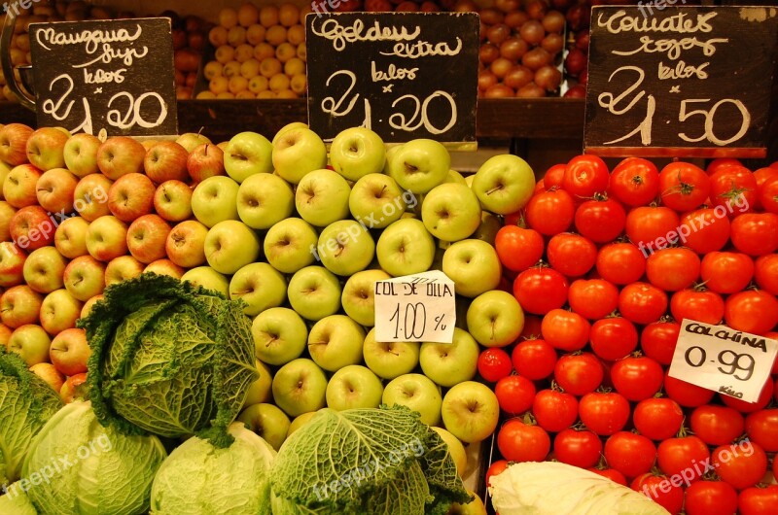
Is the green apple @ (504,184) or is the pale green cabbage @ (169,358) the farther one from the camera? Answer: the green apple
What is the true 3D distance from the red tomato @ (673,268) to the pale green cabbage @ (169,358)? Answer: 58.4 cm
Along the viewing direction, how far away is the red tomato @ (673,268)? Answer: 101.4 cm
What width must the gripper clear to close on the green apple @ (504,184)? Answer: 7.5 cm
How wide must the gripper open to fit around the pale green cabbage @ (169,358)? Answer: 18.9 cm
Quick check: width of the white paper price card @ (415,308)? Answer: 10.1 cm
Judging by the image, how wide do you think the price tag holder @ (395,75) is? Answer: 23.7 cm
